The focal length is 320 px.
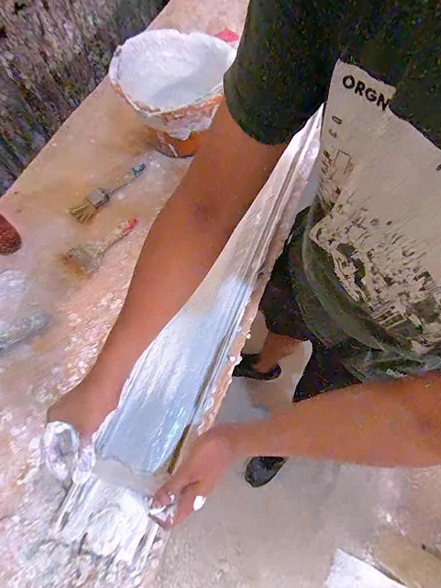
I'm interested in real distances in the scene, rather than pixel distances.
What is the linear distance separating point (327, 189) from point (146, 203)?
1.553 ft

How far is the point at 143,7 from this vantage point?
1489 mm

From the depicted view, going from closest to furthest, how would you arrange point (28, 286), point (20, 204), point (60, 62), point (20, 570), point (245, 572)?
1. point (20, 570)
2. point (28, 286)
3. point (20, 204)
4. point (245, 572)
5. point (60, 62)

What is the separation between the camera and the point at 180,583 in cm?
108.1

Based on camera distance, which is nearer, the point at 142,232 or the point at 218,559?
the point at 142,232

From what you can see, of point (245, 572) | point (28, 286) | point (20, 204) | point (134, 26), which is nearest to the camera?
point (28, 286)

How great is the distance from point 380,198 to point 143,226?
0.529m

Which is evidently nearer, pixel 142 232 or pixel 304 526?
pixel 142 232

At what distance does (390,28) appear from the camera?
0.243m

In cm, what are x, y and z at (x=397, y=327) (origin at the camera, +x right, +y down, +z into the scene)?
(17.6, 3.3, 31.9)

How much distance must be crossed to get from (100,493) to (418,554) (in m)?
1.066

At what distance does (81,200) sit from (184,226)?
429mm

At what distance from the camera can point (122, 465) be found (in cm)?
45.5

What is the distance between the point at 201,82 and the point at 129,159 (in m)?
0.232

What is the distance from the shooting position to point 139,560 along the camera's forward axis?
424 mm

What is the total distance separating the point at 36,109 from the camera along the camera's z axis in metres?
1.238

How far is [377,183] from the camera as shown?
0.240 m

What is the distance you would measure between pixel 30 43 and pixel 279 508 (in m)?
1.891

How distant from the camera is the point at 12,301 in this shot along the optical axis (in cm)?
60.7

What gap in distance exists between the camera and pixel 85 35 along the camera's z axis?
1304 millimetres

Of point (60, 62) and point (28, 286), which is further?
point (60, 62)

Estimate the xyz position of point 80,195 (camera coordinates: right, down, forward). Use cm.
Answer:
(-30.6, -21.6, 70.1)

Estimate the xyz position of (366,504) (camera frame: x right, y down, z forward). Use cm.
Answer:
(54.8, 79.1, 120.5)
